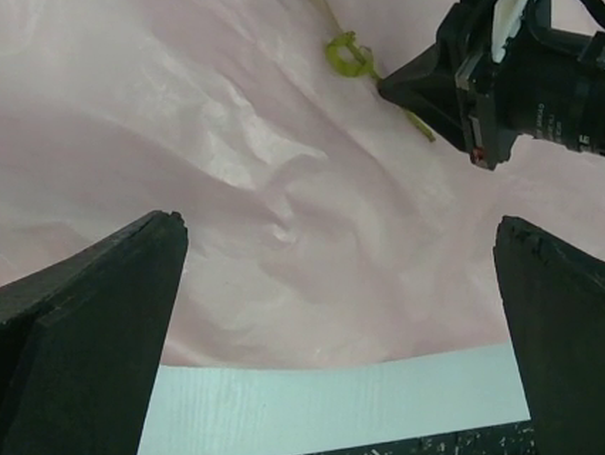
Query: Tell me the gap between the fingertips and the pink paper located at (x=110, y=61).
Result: 178 mm.
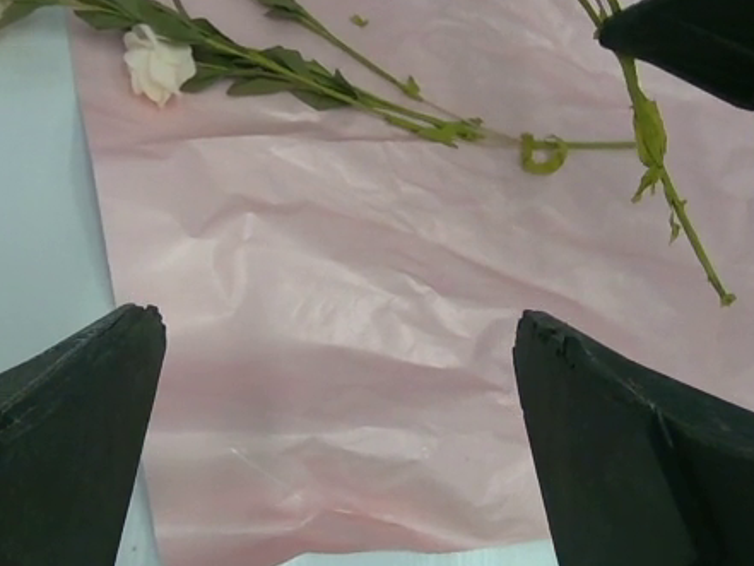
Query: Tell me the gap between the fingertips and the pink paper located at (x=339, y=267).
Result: 235 mm.
